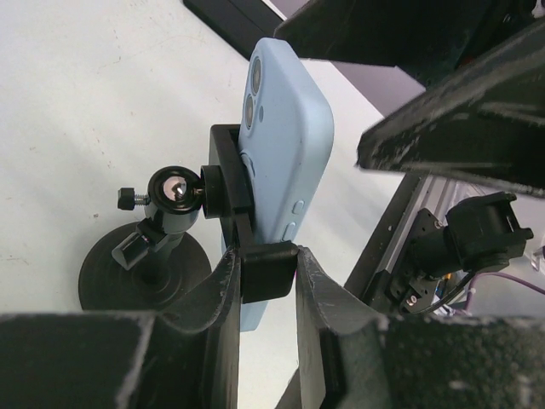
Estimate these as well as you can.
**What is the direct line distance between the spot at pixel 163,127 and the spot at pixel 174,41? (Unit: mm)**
About 156 mm

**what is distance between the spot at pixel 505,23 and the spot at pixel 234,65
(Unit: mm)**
About 409 mm

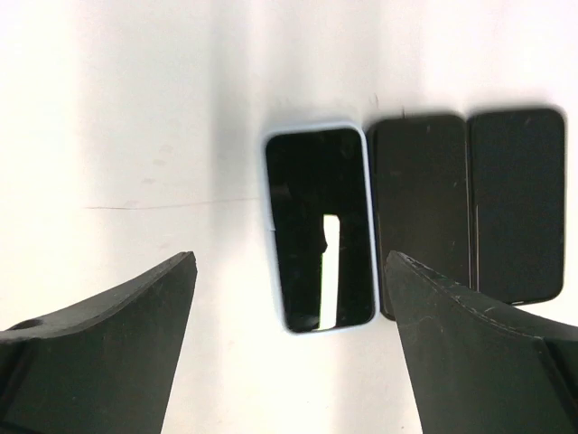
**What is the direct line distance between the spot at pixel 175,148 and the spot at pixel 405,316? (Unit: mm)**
About 193 mm

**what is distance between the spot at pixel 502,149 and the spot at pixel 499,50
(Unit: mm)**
About 75 mm

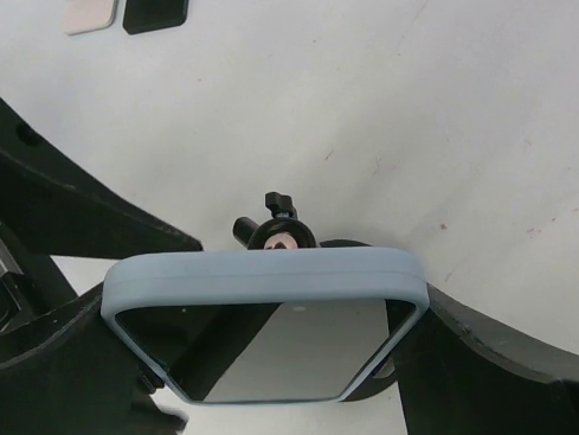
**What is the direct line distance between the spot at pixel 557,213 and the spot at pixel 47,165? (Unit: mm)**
About 313 mm

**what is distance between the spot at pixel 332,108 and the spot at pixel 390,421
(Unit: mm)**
About 243 mm

